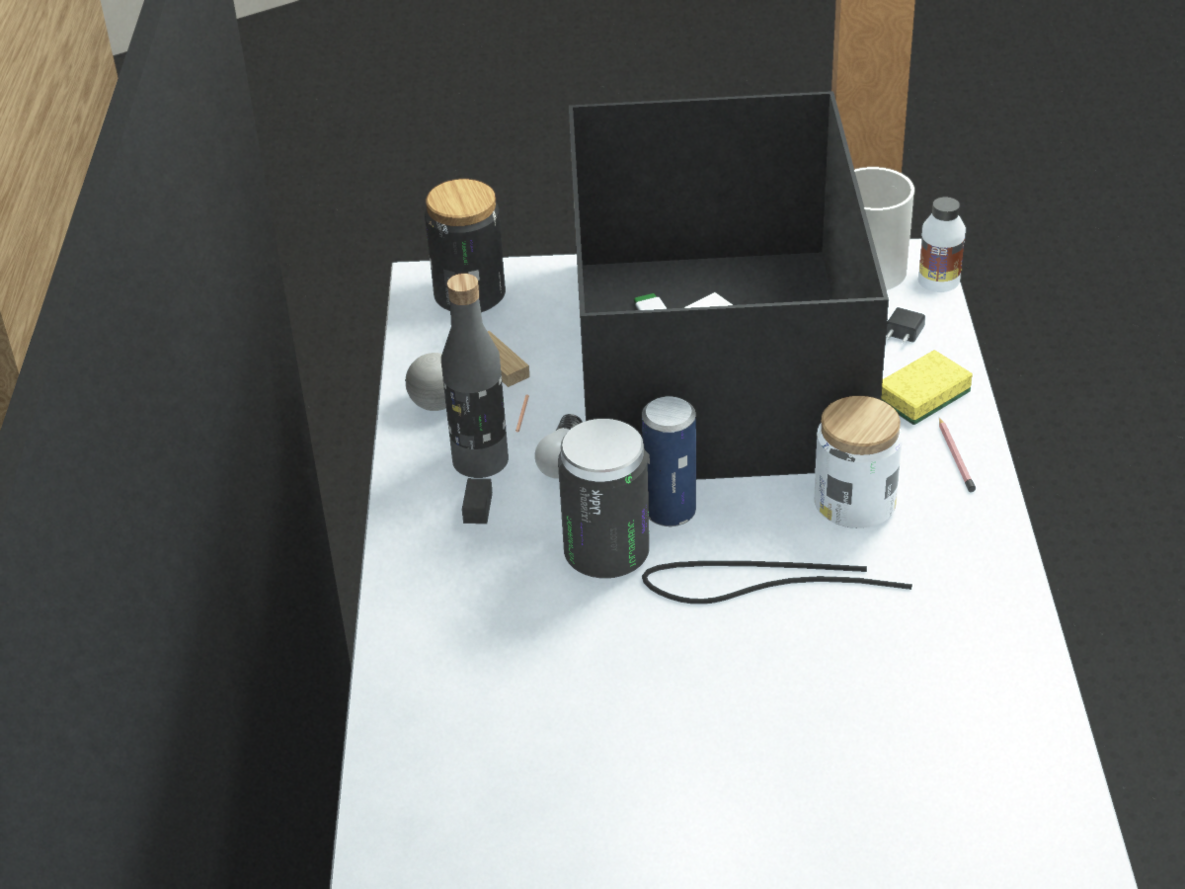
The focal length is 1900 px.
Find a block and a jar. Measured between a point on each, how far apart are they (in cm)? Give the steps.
Block: at (477, 501), depth ~ 193.5 cm
Jar: at (857, 461), depth ~ 185.1 cm
Offset across the image ~ 37.9 cm
Depth offset = 193.5 - 185.1 = 8.4 cm
Distance = sqrt(offset across the image**2 + depth offset**2) = sqrt(37.9**2 + 8.4**2) = 38.8 cm
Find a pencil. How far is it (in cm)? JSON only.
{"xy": [957, 456], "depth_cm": 198.0}
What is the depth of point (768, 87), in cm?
430.2
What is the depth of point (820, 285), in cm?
222.9
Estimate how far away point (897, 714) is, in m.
1.726
